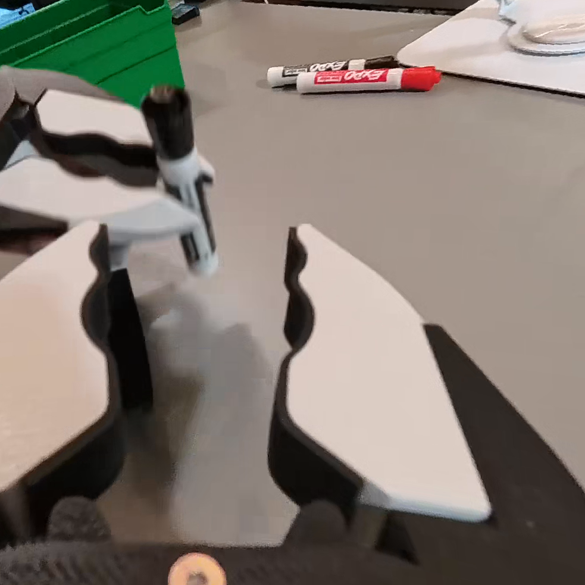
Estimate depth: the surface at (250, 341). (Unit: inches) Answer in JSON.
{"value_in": 10.4}
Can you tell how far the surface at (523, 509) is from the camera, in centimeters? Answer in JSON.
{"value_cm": 7.2}
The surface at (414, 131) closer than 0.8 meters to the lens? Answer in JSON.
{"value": true}
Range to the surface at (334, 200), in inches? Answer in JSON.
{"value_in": 13.2}
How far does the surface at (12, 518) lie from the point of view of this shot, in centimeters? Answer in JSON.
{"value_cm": 5.9}
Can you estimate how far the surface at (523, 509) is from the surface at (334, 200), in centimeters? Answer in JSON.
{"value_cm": 28.0}
